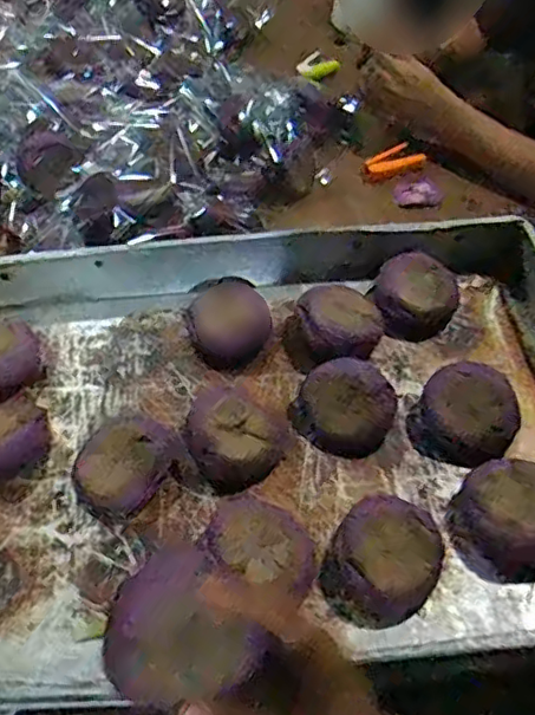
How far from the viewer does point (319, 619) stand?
53.4cm

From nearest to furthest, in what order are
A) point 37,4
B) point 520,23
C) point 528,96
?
point 37,4
point 520,23
point 528,96

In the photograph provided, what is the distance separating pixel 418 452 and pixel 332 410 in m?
0.084

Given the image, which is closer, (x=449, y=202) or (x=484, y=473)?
(x=484, y=473)

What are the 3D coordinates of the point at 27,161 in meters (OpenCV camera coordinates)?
(-0.307, -0.251, 0.851)

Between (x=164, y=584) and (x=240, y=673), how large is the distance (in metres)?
0.053

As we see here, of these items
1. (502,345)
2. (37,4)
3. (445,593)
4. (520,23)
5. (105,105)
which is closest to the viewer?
(445,593)

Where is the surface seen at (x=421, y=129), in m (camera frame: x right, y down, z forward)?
(0.233, -0.348, 1.045)

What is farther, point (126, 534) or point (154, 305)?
point (154, 305)

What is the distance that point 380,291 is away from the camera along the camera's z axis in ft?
2.303

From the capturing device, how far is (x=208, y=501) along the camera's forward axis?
58.7 centimetres

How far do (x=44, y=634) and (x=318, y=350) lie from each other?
343 mm

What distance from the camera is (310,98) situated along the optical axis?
42.14 inches

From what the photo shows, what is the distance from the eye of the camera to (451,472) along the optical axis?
60.9 centimetres

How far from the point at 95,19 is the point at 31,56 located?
0.199 metres

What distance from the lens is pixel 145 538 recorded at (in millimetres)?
571

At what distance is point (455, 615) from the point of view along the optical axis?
53.8 cm

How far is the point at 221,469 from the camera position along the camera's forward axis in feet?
1.928

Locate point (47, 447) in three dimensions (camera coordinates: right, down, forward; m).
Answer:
(-0.197, 0.080, 0.610)

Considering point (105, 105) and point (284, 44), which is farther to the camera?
point (284, 44)

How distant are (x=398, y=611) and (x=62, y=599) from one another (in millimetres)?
257

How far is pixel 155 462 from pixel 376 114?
0.703 m

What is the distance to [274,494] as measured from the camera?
1.934 feet
